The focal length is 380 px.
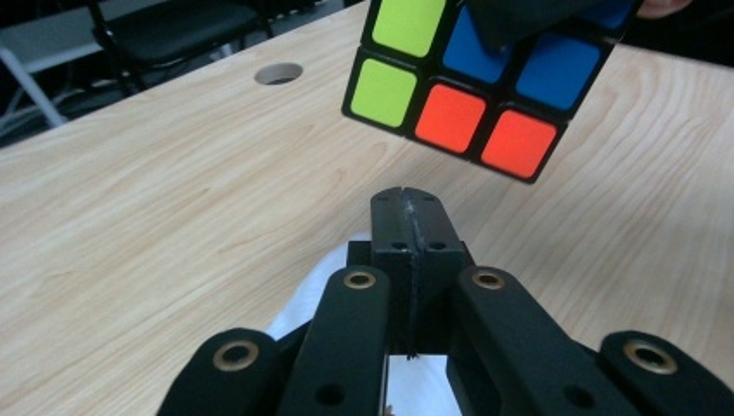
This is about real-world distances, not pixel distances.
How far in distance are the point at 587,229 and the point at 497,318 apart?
184 mm

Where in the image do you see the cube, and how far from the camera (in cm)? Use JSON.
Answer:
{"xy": [450, 113], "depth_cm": 9.6}

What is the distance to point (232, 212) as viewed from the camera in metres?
0.245

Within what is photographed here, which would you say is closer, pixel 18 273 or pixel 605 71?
pixel 18 273

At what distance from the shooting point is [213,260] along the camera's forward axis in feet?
0.714

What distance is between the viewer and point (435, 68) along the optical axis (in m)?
0.092

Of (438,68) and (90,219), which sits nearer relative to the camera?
(438,68)

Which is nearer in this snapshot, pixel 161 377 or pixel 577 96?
pixel 577 96

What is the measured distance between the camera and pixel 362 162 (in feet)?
0.893

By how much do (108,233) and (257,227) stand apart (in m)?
0.099

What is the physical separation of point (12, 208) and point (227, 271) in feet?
0.599

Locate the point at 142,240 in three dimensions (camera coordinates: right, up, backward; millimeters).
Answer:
(-140, -20, -234)

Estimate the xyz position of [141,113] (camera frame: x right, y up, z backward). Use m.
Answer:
(-0.210, 0.088, -0.347)

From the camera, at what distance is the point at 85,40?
55.42 inches

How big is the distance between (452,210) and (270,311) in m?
0.121

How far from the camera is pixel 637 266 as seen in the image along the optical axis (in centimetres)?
19.5

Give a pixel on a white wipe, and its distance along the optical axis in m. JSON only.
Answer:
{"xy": [307, 300], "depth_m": 0.189}

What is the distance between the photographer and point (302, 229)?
0.755 ft

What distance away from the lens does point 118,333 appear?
0.189 m
